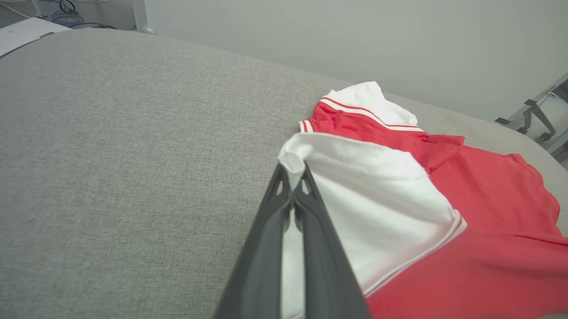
(1) depth check: pixel x=195, y=293 vs pixel x=234, y=144, which is farther
Solution: Pixel x=234, y=144.
(2) Work out how far pixel x=215, y=278 is from the camera's viewpoint.
Solution: 0.148 metres.
(3) Work out how far pixel x=110, y=270 is from pixel x=282, y=13.
Solution: 0.565 metres.
(4) How far do you reckon pixel x=234, y=144 is from pixel x=289, y=51?
Solution: 0.450 metres.
(5) what depth is pixel x=110, y=270 at
Solution: 0.134 metres.
(6) Find the depth of pixel x=282, y=13.
Solution: 0.510 metres.
(7) If I drew a straight line from pixel x=215, y=278 to pixel x=468, y=111, how long would it be?
Solution: 0.901 metres.
